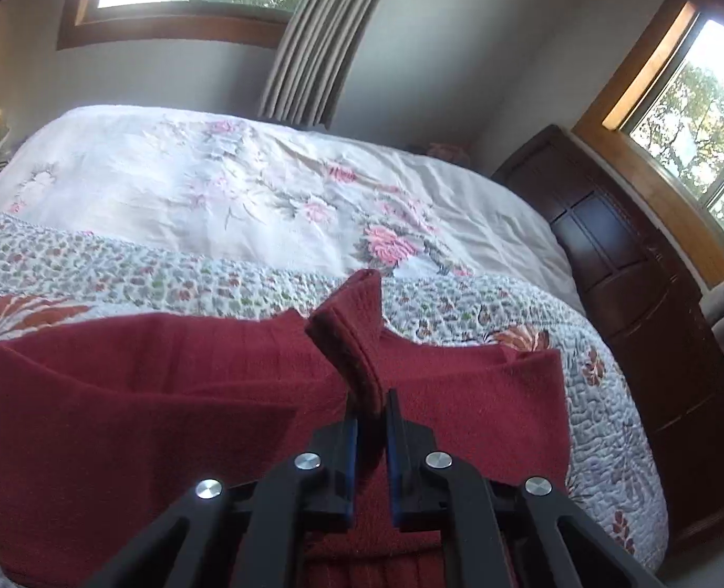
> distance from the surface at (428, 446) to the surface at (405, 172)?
approx. 46.0 in
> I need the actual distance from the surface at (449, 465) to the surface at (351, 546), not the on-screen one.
approx. 5.8 in
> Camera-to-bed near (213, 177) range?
approx. 31.7 in
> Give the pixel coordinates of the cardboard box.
I can't tell, because I don't see any cardboard box.
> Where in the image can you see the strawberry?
The camera can't see the strawberry from here.
